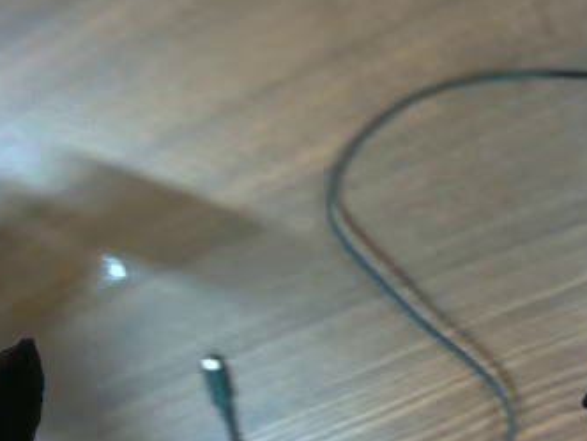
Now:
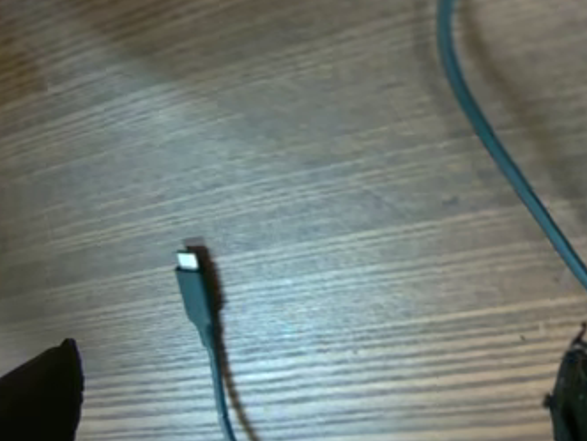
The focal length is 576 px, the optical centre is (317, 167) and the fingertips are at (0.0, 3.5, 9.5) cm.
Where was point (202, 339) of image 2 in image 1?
[221, 418]
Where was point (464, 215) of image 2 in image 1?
[378, 325]
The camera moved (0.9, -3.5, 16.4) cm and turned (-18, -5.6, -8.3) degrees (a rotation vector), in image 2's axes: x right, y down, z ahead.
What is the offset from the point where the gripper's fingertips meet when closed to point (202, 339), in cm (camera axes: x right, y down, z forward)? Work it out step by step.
Match in image 1: (221, 418)
Lens distortion: small
Without the rotation = (221, 418) rotated by (18, 5.6, 8.3) degrees = (264, 211)
Shift in y = 211 - 339 = -128 px
Pixels from centre = 211 - 167 = 44 px
Depth = (focal length * move down - pixels from centre * move ahead) / shift = (576 * (-3.5) - 44 * 16.4) / (-128) = (-2016 - 721.6) / (-128) = -2737.6 / (-128) = 21.4 cm
Right of the camera = (x - centre x) * depth / focal length = (202 - 317) * 21.4 / 576 = -4.3 cm
Down from the camera = (y - centre y) * depth / focal length = (339 - 167) * 21.4 / 576 = 6.4 cm
From the fingertips = (right, down, depth) - fingertips = (-4.3, 6.4, 21.4) - (0.0, 3.5, 9.5) = (-4.3, 2.9, 11.9) cm
Between the fingers? no
